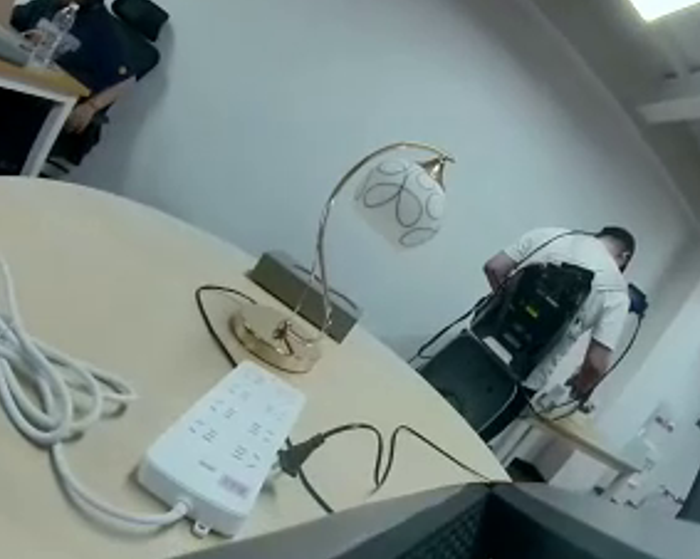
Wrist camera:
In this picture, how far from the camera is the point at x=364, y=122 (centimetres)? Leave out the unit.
181.2
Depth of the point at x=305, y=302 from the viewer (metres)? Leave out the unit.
0.776
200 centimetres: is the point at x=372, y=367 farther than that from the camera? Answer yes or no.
No
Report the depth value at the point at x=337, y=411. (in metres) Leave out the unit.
0.537
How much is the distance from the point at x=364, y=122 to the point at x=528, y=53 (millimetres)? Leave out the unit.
960
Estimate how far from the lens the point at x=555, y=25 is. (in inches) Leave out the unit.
64.2
